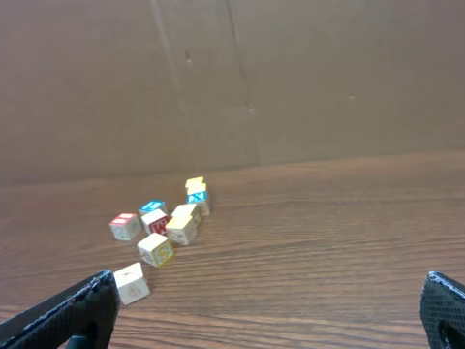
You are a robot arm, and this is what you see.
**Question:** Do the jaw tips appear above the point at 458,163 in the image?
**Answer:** no

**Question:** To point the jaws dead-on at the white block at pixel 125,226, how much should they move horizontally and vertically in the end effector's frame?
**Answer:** left 21.6 centimeters and down 19.7 centimeters

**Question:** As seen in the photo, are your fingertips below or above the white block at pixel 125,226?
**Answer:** below

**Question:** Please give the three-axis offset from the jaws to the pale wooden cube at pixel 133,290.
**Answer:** left 15.4 centimeters, down 19.7 centimeters and forward 19.5 centimeters

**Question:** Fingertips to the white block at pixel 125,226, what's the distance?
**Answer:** 43.5 centimeters

